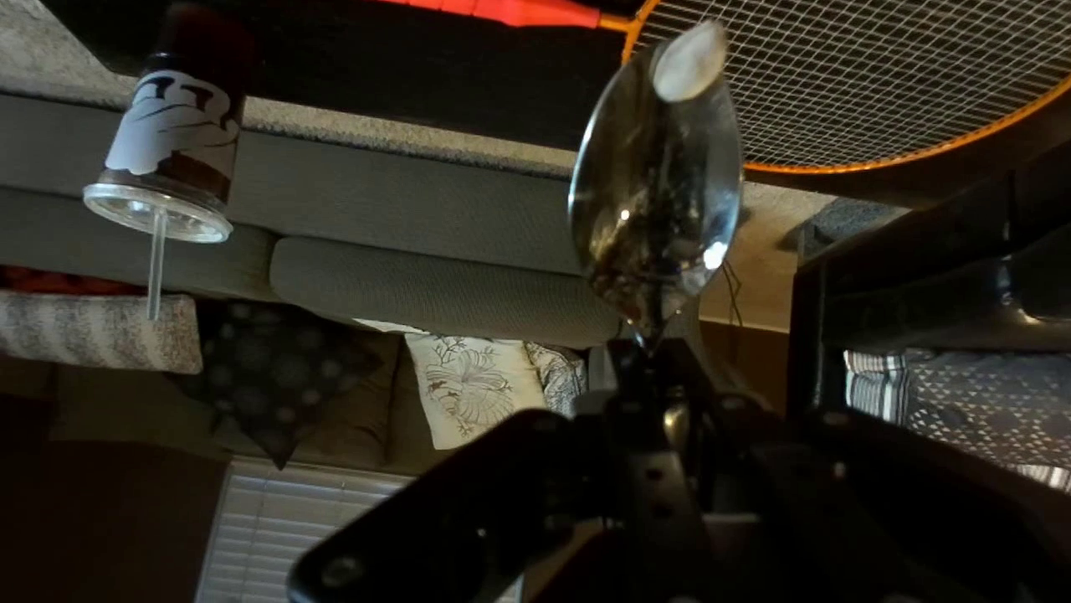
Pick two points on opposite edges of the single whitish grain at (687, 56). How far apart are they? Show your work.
Actual span ≈ 1.3 cm
Opposite edges: (675, 38), (707, 87)
Apparent span = √((707 - 675)² + (87 - 38)²) = 59 px
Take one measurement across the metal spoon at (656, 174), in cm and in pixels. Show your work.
Actual span ≈ 4.2 cm
Opposite edges: (577, 159), (742, 191)
Apparent span = √((742 - 577)² + (191 - 159)²) = 168 px
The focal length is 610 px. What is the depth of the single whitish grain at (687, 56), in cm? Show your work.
Depth = focal length × actual span / apparent span = 610 × 1.3 / 59 = 13.4 cm
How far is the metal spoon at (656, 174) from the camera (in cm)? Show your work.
Depth = focal length × actual span / apparent span = 610 × 4.2 / 168 = 15.2 cm
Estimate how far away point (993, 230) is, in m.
0.931
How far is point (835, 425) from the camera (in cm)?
11.8
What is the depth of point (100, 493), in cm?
205.5
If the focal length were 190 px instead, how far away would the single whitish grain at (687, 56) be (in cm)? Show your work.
Depth = focal length × actual span / apparent span = 190 × 1.3 / 59 = 4.2 cm
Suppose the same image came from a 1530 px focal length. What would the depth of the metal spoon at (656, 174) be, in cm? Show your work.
Depth = focal length × actual span / apparent span = 1530 × 4.2 / 168 = 38.2 cm
